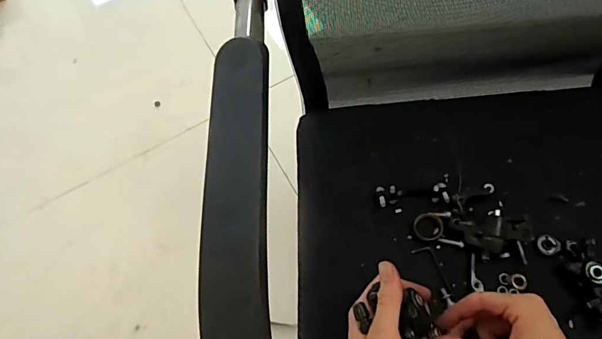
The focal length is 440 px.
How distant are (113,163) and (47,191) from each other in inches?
6.22

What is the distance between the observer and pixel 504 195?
49.0 centimetres

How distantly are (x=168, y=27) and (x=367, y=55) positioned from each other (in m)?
1.016

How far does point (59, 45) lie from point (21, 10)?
0.809 ft

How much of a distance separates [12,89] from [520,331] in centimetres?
140.0

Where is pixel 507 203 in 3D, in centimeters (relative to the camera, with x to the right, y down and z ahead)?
(24.2, 4.0, 48.8)

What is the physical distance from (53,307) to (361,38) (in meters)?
0.878

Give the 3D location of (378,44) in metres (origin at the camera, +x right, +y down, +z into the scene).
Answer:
(0.108, -0.172, 0.581)

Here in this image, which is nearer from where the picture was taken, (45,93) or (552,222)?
(552,222)

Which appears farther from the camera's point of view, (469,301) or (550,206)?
(550,206)

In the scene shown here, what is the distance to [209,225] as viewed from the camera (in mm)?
318

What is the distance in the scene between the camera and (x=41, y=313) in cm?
102.0

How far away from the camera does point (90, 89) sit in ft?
4.279

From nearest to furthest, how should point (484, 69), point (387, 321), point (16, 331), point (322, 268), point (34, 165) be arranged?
point (387, 321), point (322, 268), point (484, 69), point (16, 331), point (34, 165)

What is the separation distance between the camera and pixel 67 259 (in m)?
1.065

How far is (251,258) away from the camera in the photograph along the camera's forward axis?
0.303 m

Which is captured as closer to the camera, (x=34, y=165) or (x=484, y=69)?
(x=484, y=69)

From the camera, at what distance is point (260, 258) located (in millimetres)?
307

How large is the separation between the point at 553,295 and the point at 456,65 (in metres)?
0.319

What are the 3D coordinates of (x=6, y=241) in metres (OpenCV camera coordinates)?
(-0.665, 0.160, 1.117)

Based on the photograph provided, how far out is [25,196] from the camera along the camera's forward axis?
1179 millimetres

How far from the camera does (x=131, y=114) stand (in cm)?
128.0

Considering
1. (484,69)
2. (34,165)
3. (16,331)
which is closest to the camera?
(484,69)
